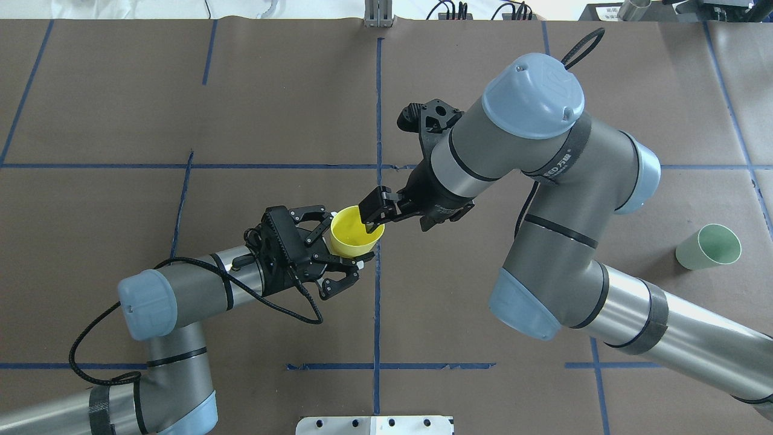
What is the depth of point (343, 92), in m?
0.970
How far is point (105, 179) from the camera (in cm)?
88.3
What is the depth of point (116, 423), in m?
0.514
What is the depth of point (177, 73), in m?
0.977
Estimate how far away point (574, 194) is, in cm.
39.9
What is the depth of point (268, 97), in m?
0.958
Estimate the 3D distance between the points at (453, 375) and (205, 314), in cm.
45.1
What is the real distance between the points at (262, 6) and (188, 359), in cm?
101.3
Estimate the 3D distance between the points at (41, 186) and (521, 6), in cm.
121.1
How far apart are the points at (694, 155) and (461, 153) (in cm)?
76.6
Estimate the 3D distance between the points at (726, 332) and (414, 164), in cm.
59.9
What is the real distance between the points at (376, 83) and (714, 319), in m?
0.775
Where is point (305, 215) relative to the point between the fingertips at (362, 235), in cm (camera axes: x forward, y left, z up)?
-3.7, 8.2, 3.1
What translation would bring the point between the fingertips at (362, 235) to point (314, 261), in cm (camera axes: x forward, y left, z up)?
-6.8, 6.3, -3.4
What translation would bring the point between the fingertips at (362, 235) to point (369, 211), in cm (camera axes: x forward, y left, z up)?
-13.3, -1.8, 3.6
